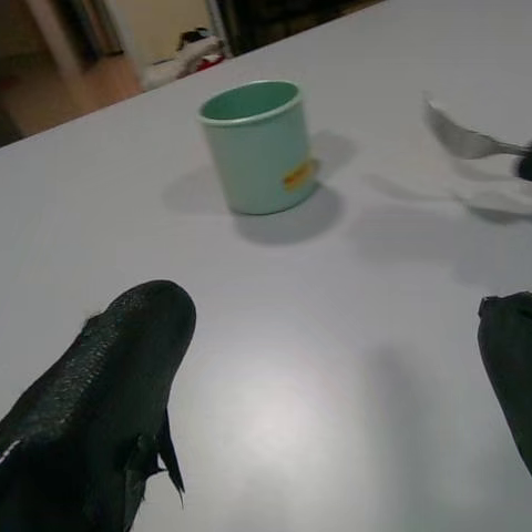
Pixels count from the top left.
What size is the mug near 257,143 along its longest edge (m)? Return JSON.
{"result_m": 0.106}
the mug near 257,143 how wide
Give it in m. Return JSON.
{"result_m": 0.072}
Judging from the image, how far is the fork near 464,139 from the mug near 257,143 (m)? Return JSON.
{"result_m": 0.142}
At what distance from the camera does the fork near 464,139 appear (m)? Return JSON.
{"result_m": 0.310}
